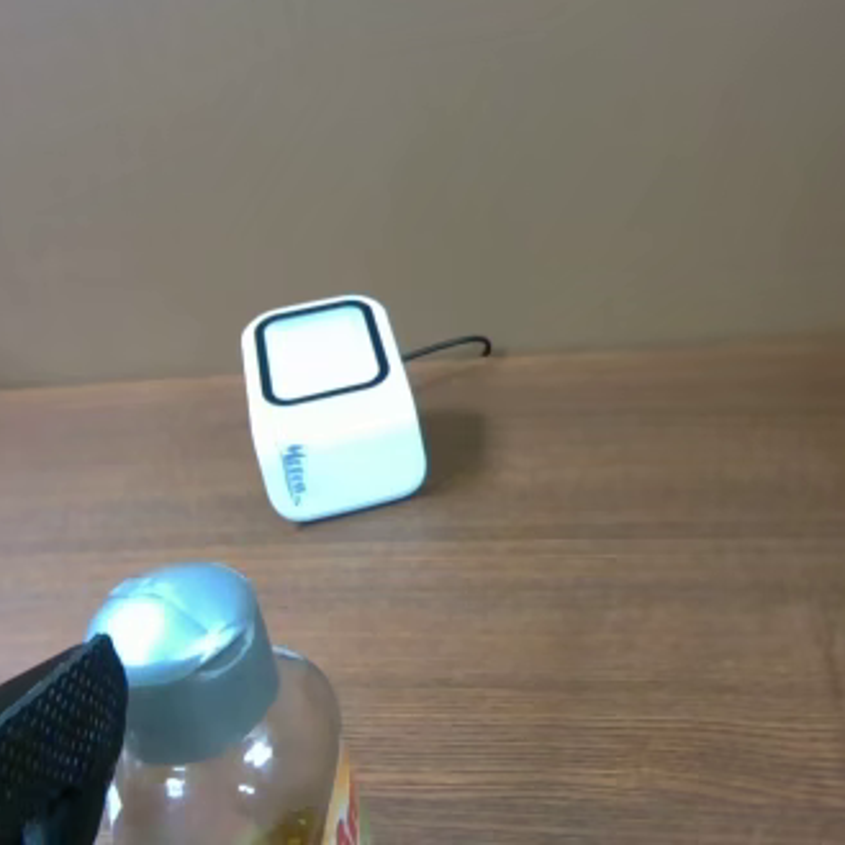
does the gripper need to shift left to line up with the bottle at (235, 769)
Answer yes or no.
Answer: yes
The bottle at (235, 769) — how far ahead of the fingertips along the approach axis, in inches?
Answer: 1.5 inches
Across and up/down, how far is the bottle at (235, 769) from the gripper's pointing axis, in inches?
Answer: left: 2.1 inches and down: 2.3 inches
